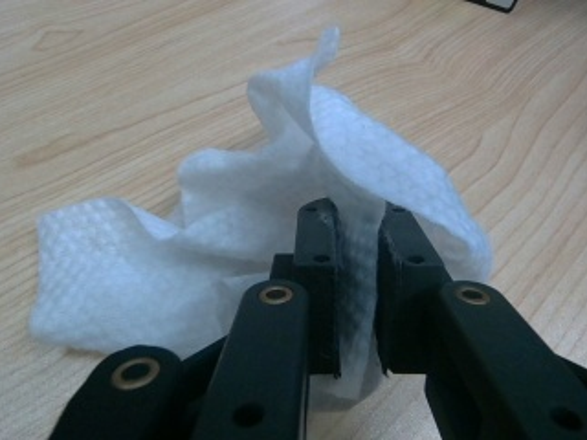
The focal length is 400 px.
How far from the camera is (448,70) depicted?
187 millimetres

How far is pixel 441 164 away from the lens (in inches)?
6.11

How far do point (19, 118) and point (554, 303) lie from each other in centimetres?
20.1

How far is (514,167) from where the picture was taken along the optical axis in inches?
6.23

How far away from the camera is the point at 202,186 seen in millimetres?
122

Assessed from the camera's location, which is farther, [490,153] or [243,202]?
[490,153]

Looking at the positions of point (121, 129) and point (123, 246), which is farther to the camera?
point (121, 129)

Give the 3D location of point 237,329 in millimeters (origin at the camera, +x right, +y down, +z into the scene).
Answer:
(-9, 17, 63)

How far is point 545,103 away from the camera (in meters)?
0.181

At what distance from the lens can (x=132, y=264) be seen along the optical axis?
0.106 metres

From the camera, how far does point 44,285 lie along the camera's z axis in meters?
0.118

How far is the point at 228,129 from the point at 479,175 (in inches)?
3.97

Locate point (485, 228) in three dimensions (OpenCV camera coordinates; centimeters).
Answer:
(7.0, 0.3, 14.1)

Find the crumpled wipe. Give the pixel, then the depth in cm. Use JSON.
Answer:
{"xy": [228, 228], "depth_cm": 11.2}

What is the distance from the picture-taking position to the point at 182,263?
0.108 m

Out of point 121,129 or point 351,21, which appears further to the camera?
point 351,21

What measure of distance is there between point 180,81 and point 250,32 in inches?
1.82
